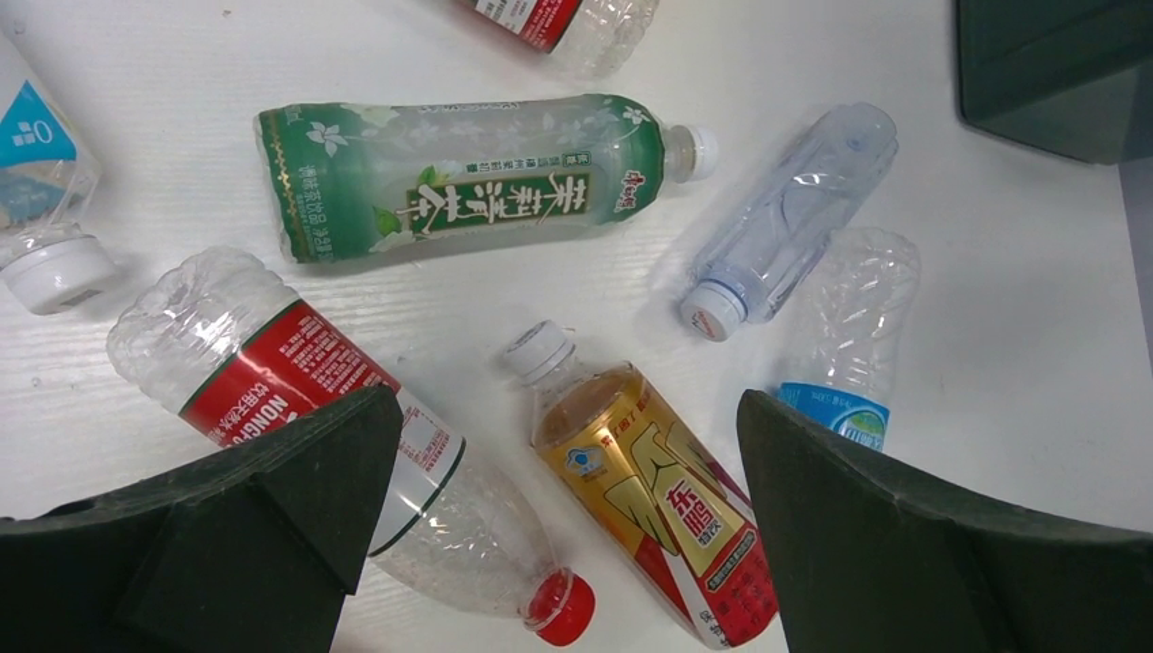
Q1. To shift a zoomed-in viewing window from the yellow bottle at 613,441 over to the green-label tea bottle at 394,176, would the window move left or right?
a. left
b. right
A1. a.

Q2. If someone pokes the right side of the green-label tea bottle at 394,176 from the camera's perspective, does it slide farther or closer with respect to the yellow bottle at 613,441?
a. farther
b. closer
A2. a.

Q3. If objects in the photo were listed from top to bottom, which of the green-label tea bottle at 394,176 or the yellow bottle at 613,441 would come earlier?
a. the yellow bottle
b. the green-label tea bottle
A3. b.

